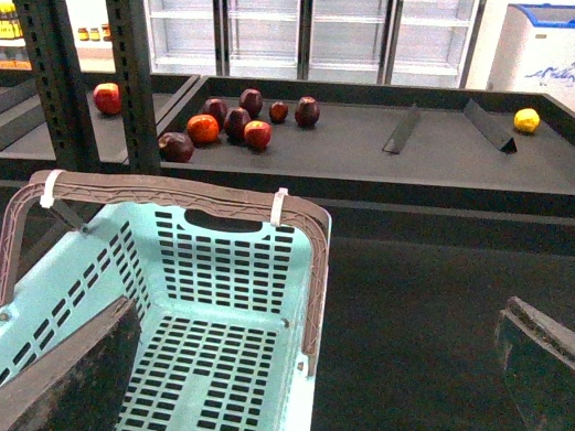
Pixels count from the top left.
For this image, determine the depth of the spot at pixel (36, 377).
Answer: About 7.0 cm.
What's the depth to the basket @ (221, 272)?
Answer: About 61.6 cm.
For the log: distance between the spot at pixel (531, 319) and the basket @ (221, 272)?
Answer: About 54.8 cm.
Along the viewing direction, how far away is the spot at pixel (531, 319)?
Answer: About 9.0 cm.
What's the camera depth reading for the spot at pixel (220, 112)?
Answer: About 130.1 cm.
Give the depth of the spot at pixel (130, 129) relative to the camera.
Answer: About 80.9 cm.
